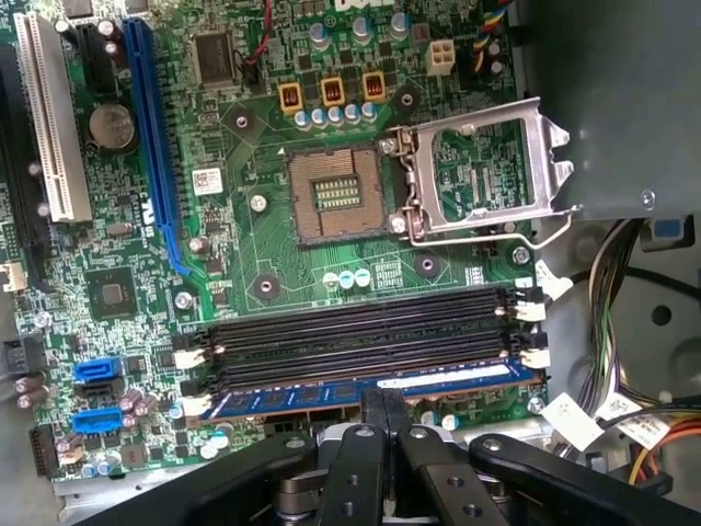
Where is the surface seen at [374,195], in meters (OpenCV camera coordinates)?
(0.010, -0.032, 0.196)

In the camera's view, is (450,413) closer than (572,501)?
No

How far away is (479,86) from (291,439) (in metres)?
0.17

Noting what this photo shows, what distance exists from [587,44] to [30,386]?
270 mm

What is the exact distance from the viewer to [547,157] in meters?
0.17

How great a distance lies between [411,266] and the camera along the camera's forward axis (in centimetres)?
20.1

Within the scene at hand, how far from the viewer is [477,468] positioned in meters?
0.10

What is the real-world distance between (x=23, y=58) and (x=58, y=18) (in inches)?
1.07

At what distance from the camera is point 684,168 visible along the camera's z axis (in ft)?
0.38

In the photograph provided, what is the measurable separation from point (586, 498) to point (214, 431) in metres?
0.17

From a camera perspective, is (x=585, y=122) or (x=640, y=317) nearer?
(x=585, y=122)

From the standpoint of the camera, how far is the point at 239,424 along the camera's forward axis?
0.678 feet

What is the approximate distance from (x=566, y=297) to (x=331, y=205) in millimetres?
123

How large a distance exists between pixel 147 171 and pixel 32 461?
0.15 meters

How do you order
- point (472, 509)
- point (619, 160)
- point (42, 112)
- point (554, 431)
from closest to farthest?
point (472, 509), point (619, 160), point (42, 112), point (554, 431)

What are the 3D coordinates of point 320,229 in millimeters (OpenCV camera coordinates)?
(-14, -17, 197)

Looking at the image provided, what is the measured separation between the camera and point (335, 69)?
0.634 feet

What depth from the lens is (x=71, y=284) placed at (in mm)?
201

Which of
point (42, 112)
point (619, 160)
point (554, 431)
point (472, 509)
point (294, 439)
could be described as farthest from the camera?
point (554, 431)

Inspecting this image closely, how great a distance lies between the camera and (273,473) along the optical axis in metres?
0.10

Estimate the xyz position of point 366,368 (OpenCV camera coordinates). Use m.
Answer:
(0.007, 0.046, 0.197)

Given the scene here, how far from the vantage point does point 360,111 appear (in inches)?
7.65

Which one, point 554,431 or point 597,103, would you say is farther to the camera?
point 554,431
